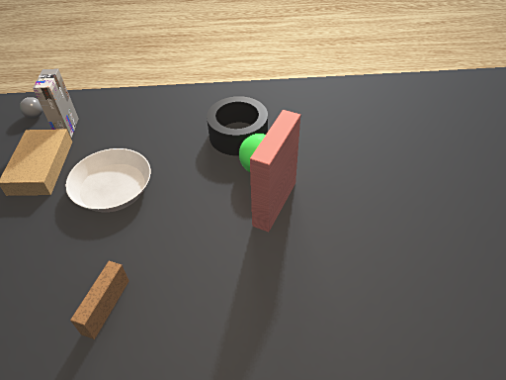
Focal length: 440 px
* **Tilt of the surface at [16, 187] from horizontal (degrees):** 88 degrees
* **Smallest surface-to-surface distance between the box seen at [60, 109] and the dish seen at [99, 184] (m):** 0.096 metres
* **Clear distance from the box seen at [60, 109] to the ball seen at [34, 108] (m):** 0.041 metres
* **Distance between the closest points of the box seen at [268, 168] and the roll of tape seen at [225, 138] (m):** 0.077 metres
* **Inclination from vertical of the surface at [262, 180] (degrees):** 0 degrees
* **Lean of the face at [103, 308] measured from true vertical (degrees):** 0 degrees
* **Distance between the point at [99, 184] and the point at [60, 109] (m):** 0.161 metres
